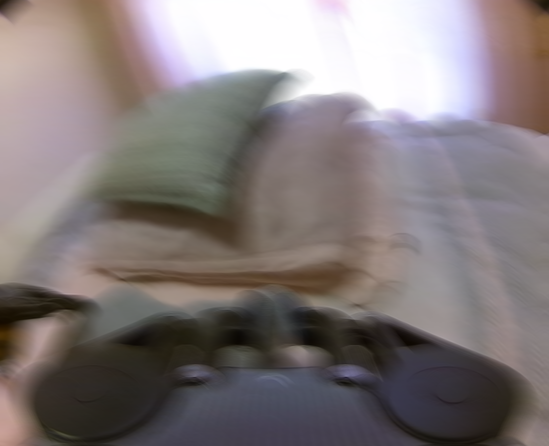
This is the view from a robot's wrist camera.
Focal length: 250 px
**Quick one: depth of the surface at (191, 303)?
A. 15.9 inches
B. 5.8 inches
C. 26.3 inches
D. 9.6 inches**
A. 15.9 inches

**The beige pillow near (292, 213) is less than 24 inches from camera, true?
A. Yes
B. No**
A. Yes

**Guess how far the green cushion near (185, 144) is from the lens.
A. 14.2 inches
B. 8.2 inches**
A. 14.2 inches

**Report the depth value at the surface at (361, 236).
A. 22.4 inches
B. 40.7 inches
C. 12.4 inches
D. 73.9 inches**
C. 12.4 inches

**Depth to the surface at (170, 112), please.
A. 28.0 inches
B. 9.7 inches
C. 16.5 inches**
C. 16.5 inches

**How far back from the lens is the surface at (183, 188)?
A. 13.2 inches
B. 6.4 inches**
A. 13.2 inches

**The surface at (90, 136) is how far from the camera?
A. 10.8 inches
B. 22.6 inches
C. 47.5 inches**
C. 47.5 inches

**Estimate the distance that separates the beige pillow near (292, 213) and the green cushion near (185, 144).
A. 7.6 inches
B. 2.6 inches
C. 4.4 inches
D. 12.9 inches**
A. 7.6 inches

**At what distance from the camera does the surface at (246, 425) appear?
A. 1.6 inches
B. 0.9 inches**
A. 1.6 inches

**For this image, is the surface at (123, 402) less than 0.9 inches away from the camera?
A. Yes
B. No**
B. No

